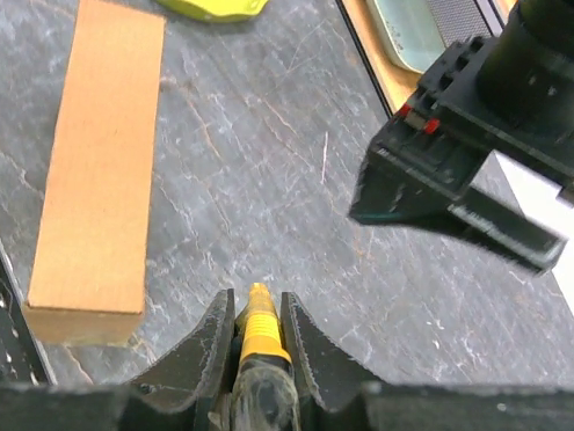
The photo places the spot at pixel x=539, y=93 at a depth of 201 millimetres.
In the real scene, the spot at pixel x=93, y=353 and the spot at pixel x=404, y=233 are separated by 355 millimetres, point to point.
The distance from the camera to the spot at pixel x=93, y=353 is 273 millimetres.
